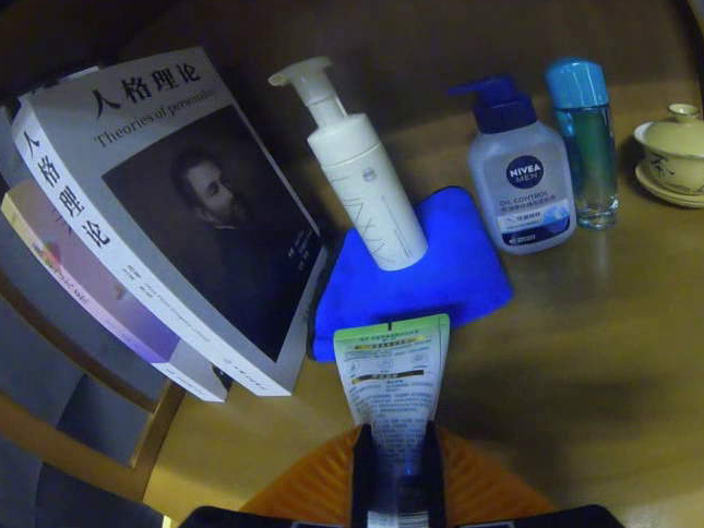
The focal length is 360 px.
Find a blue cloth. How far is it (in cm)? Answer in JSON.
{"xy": [452, 274], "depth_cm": 22.0}
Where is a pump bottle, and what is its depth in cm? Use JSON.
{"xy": [359, 170], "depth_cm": 20.6}
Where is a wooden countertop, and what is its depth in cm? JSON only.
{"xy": [680, 351], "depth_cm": 14.5}
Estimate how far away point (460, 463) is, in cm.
10.8
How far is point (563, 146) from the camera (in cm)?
18.5
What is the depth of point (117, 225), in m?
0.126
